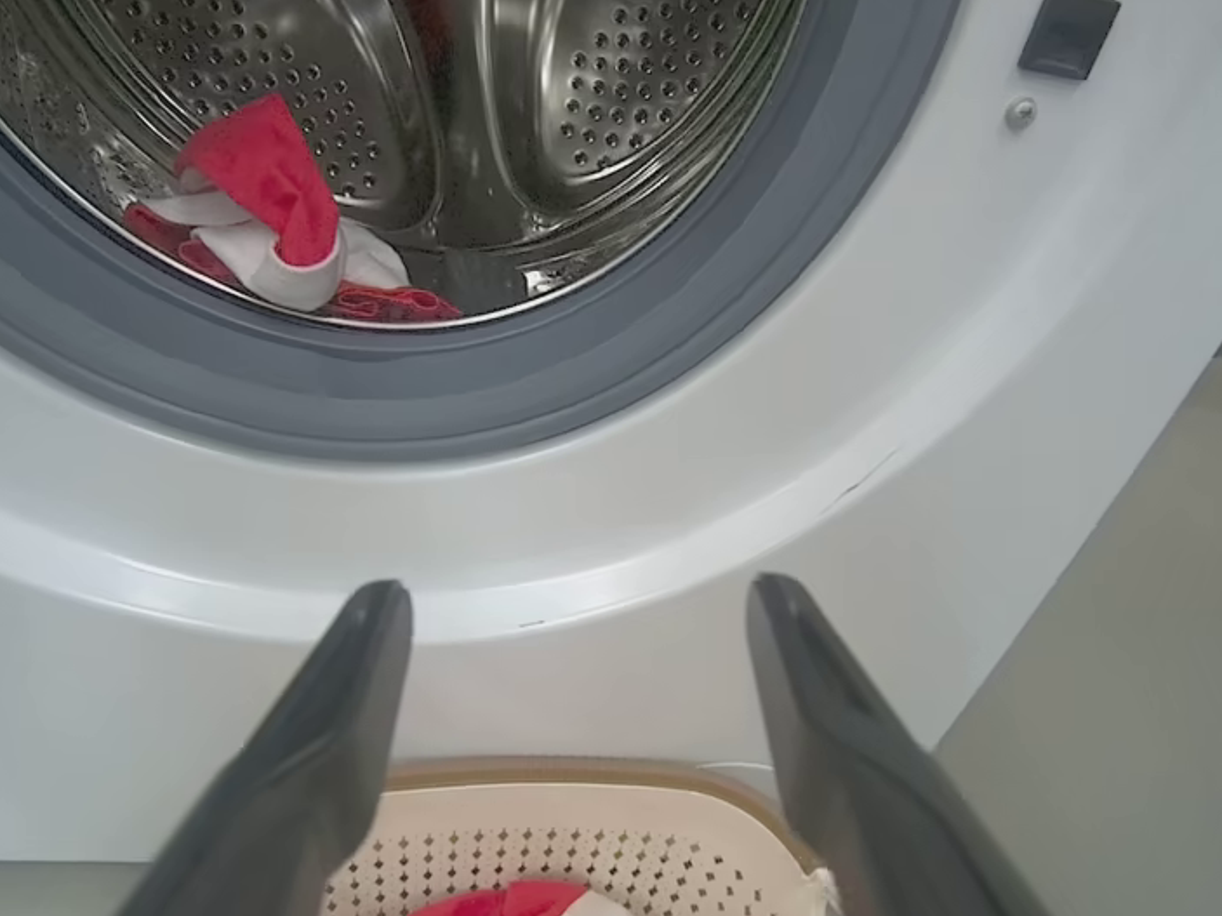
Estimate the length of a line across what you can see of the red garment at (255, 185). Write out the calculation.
Actual size ≈ 5.8 cm
Edges: (222, 118), (295, 264)
Size in pixels = √((295 - 222)² + (264 - 118)²) = 163 px
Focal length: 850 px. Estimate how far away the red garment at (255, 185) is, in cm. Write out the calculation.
Distance from the camera = focal length · actual size / size in pixels = 850 · 5.8 / 163 = 30.2 cm
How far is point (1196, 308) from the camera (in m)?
0.254
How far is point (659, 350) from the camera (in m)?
0.267
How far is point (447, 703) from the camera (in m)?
0.356
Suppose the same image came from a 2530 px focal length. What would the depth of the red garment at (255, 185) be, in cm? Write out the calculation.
Distance from the camera = focal length · actual size / size in pixels = 2530 · 5.8 / 163 = 90.0 cm
